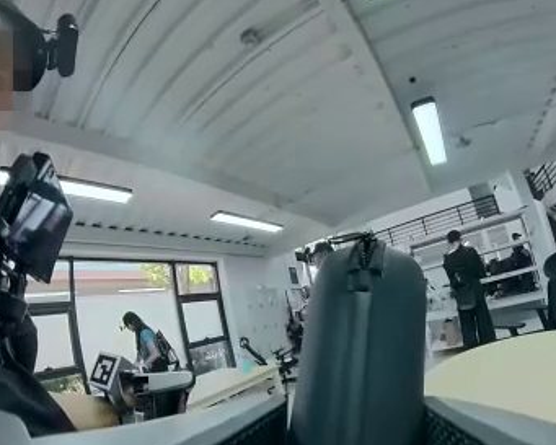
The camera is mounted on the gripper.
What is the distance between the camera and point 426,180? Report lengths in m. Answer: about 3.28 m
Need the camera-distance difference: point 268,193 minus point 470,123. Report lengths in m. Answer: about 1.20 m
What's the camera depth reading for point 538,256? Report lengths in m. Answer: about 2.30 m
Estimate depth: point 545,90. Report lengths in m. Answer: about 1.64 m
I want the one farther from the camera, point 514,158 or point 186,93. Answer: point 514,158
